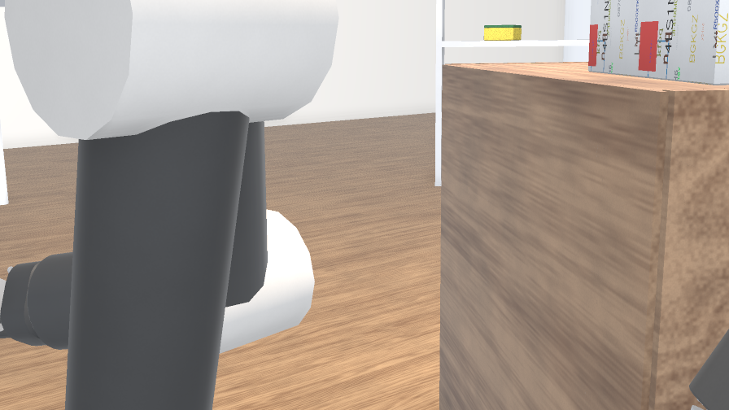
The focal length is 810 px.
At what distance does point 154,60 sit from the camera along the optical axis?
25.1cm

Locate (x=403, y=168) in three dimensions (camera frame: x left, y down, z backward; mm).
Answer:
(-103, -97, -2164)

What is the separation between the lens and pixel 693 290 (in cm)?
33.1

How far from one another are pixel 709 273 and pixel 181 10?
23.0cm

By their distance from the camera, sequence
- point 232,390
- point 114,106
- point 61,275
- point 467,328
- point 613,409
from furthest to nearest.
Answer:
point 232,390 → point 467,328 → point 61,275 → point 613,409 → point 114,106

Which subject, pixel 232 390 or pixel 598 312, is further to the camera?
pixel 232 390

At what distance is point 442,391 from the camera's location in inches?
29.09

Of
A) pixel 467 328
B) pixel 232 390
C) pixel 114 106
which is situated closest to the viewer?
pixel 114 106

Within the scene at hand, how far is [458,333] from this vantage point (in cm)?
66.8

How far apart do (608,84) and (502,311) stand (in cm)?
21.1

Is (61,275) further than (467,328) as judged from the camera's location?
No

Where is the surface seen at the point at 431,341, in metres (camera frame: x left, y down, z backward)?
(-0.077, 0.156, -0.925)

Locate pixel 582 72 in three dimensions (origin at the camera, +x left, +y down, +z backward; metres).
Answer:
(-0.134, -0.081, -0.498)

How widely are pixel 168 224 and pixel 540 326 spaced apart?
9.88 inches

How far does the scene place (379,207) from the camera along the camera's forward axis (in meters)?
1.664

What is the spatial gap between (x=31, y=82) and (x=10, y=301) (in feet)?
0.895

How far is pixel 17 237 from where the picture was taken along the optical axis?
1.439 meters

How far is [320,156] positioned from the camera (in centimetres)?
240.9

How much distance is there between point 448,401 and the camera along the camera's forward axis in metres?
0.714

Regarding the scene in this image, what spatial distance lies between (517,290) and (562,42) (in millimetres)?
1403

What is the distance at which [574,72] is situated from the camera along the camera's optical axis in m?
0.500

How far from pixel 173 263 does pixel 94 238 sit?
30 millimetres

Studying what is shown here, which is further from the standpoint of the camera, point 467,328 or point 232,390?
point 232,390
